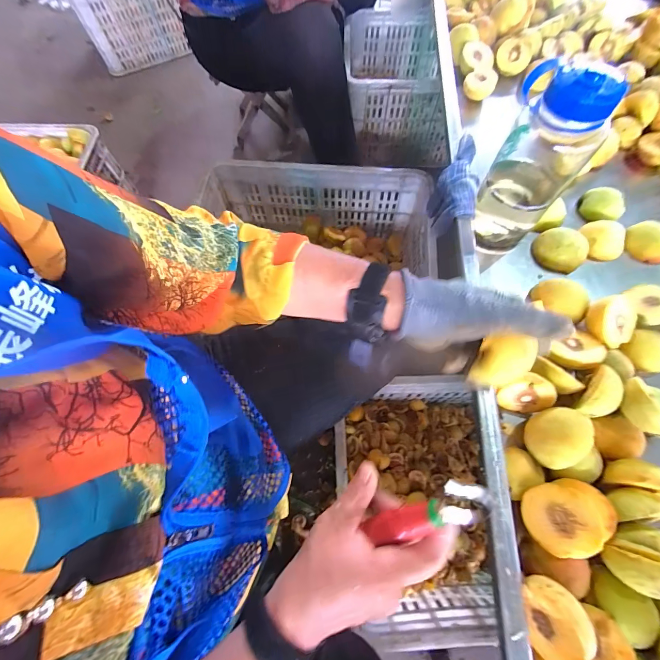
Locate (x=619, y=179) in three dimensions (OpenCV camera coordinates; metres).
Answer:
(0.482, -0.251, 0.516)

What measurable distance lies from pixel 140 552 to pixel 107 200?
0.681 ft

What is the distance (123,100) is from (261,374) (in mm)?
1690

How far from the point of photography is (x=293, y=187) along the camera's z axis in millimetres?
762

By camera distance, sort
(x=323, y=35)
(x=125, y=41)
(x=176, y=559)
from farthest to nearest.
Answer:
1. (x=125, y=41)
2. (x=323, y=35)
3. (x=176, y=559)

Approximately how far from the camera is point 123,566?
0.162 metres

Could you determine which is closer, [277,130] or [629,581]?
[629,581]

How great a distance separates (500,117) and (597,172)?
0.610ft

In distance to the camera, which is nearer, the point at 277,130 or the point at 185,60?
the point at 277,130

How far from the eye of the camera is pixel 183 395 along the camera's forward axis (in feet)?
0.521

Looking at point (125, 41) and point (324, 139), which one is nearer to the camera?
point (324, 139)

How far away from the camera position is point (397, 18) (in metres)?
0.947

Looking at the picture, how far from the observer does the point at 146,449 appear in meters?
0.182

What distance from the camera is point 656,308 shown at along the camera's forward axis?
387mm

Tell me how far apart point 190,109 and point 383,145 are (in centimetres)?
85.0

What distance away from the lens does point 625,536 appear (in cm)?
28.9

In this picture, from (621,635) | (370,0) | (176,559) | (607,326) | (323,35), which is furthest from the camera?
(370,0)

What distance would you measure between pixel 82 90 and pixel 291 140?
117.1 cm

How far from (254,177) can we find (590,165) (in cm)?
66.0

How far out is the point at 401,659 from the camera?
609mm

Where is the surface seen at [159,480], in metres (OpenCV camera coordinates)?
(-0.101, 0.089, 0.183)

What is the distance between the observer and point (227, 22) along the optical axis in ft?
2.361

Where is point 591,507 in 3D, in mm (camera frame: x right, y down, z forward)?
(249, 169, 294)
